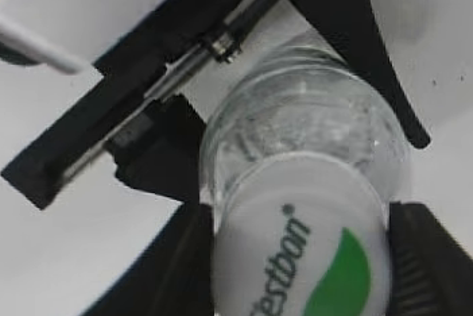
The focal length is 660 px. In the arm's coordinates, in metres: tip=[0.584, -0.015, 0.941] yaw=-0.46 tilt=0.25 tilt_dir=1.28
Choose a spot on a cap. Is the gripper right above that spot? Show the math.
Cap: at (299, 274)
Spot straight below the gripper: (303, 254)
Offset right in the image ≈ 0.000 m
Offset up in the image ≈ 0.003 m
Image right, in the arm's axes = (cos(yaw), sin(yaw)) = (cos(-0.46), sin(-0.46)) = (0.896, -0.444)
Image up, in the arm's axes = (-sin(yaw), cos(yaw)) = (0.444, 0.896)
Move = offset right * image right + offset up * image up = 0.000 * (0.896, -0.444) + 0.003 * (0.444, 0.896) = (0.001, 0.003) m
Goal = tip + move = (0.584, -0.015) + (0.001, 0.003) = (0.585, -0.012) m
Length of the move = sqrt(0.001^2 + 0.003^2) = 0.003 m
Lined up (within 0.02 m)? 0.003 < 0.02, so yes
